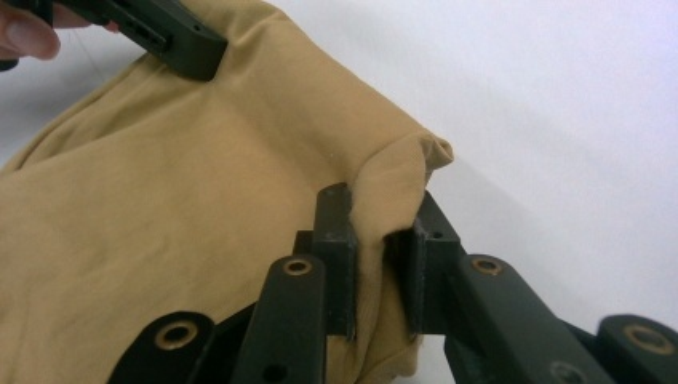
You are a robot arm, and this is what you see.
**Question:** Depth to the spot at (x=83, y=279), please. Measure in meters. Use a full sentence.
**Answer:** From the lens, the spot at (x=83, y=279) is about 0.104 meters away.

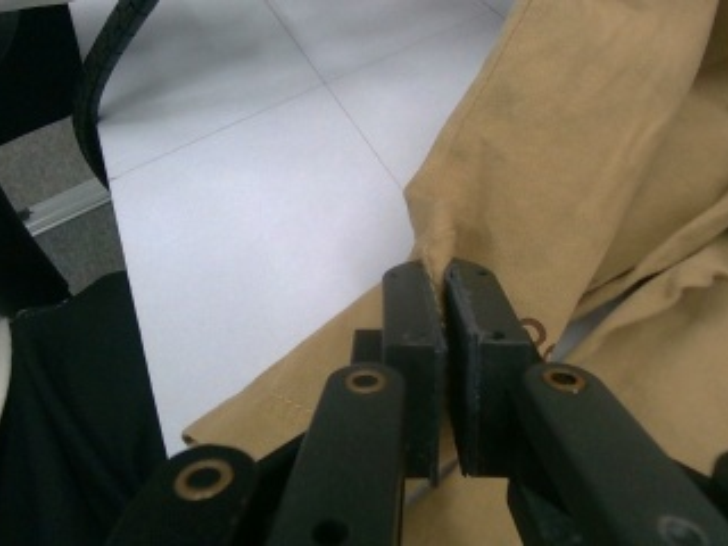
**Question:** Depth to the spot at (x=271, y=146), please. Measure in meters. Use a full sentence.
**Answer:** From the lens, the spot at (x=271, y=146) is about 0.218 meters away.

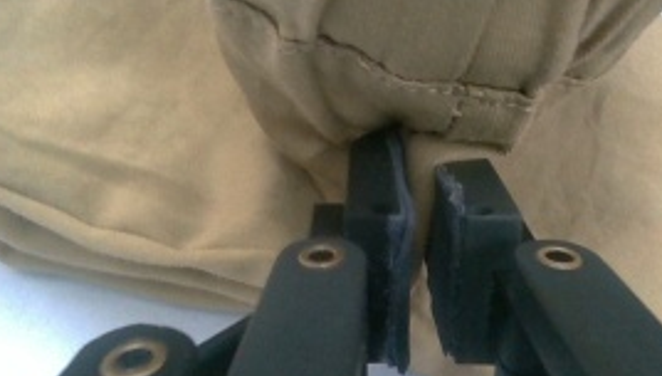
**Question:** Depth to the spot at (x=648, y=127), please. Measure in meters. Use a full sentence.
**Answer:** From the lens, the spot at (x=648, y=127) is about 0.162 meters away.

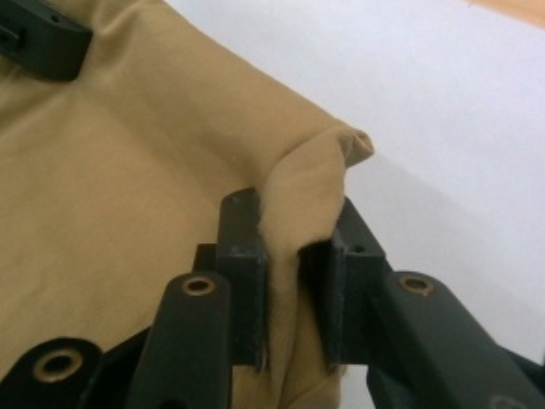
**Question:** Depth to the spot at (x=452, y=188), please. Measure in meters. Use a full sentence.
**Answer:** From the lens, the spot at (x=452, y=188) is about 0.166 meters away.

